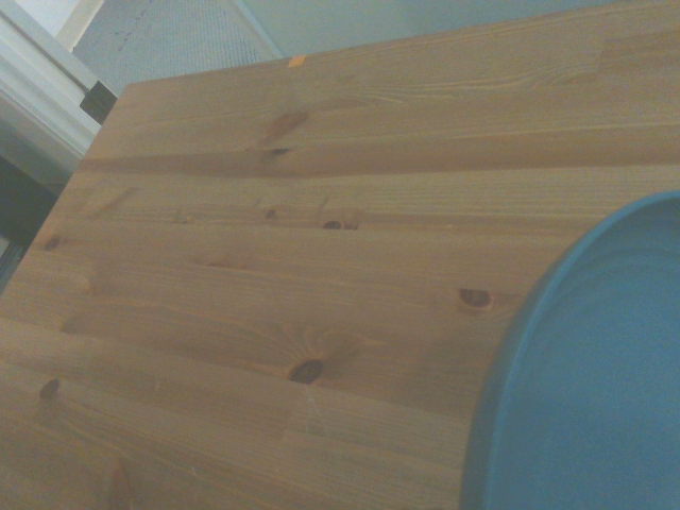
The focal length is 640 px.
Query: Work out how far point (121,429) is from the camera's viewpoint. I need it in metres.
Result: 0.564 m
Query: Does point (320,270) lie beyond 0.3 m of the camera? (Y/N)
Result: Y
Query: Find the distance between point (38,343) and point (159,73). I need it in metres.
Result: 2.283 m
